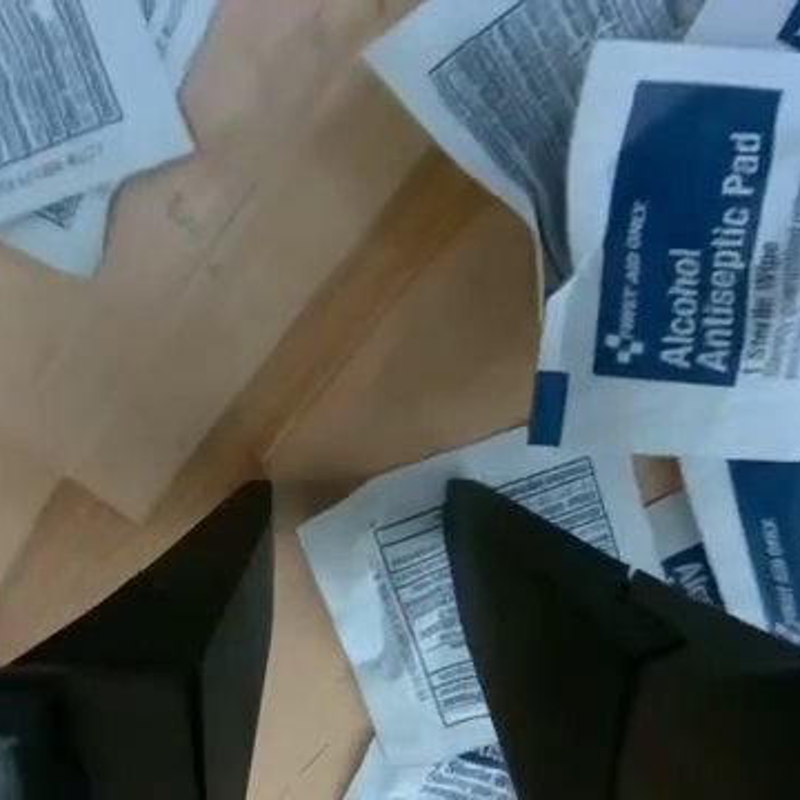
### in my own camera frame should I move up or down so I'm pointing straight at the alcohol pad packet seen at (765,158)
up

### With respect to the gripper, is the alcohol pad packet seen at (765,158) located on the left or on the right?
right

